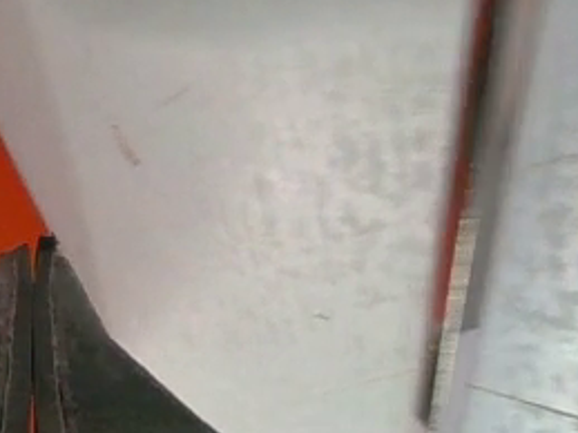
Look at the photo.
Query: The spot at 65,391 and the spot at 255,246: which of them is farther from the lens?
Result: the spot at 255,246
Query: The spot at 43,355 and the spot at 427,157: which of them is farther from the lens?
Result: the spot at 427,157
Query: Less than 4 inches from the camera: is that where the spot at 150,190 is?
Result: no
Query: Measure the spot at 72,108 to the spot at 65,391, straight line. Give it in inches.
Result: approx. 3.5 inches
Query: What's the distance from my viewpoint to the spot at 72,108 (inches)?
Result: approx. 6.6 inches
Query: Tell me how far into the scene the spot at 54,1 sits, measured from the camera. Give it in inches.
Result: approx. 6.0 inches
